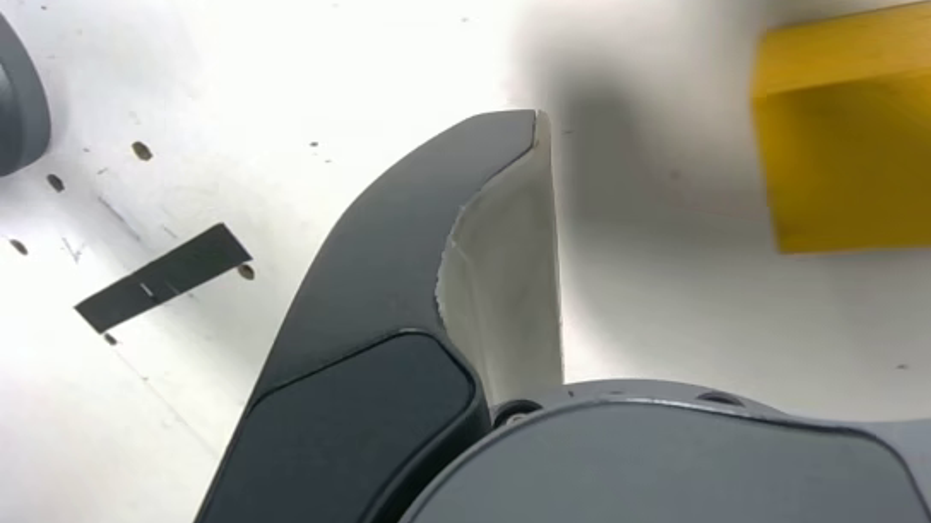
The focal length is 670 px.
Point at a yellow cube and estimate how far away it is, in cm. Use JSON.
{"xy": [870, 127], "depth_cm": 13.0}
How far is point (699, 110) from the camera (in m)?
0.183
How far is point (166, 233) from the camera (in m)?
0.291
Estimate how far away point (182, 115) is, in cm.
25.1
